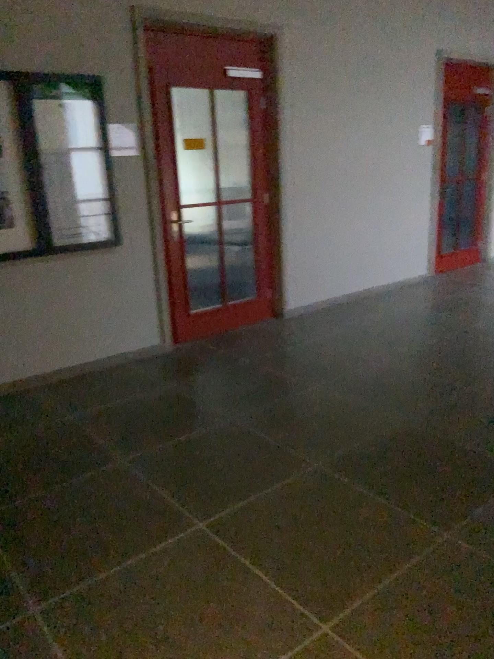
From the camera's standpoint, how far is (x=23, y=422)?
319 centimetres

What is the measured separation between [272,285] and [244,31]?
2098 millimetres

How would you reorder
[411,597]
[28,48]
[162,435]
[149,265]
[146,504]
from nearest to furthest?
1. [411,597]
2. [146,504]
3. [162,435]
4. [28,48]
5. [149,265]

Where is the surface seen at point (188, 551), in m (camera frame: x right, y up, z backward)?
(-0.22, -0.87, -2.09)

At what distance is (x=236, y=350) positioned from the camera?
4.31 metres

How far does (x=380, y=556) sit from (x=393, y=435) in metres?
0.96

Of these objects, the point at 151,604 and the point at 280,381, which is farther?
the point at 280,381

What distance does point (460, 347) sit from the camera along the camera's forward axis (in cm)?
414

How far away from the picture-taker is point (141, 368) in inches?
158

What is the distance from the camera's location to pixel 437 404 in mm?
3238

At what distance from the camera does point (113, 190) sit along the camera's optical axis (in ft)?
13.0

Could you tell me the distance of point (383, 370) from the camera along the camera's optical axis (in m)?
3.78

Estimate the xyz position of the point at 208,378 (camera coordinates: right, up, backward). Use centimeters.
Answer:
(-26, -39, -378)

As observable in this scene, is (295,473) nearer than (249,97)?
Yes

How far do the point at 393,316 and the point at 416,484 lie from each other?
8.85 feet

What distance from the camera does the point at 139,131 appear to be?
3.95 meters

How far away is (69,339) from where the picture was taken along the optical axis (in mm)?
3936

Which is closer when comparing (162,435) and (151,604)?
(151,604)

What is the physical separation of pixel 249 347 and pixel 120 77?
2165 mm

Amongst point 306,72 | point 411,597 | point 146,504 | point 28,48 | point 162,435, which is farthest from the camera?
point 306,72

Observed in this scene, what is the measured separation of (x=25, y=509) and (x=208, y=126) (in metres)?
3.22

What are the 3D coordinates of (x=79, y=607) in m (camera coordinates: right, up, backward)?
(-0.56, -0.95, -1.84)

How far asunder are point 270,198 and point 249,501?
10.5ft
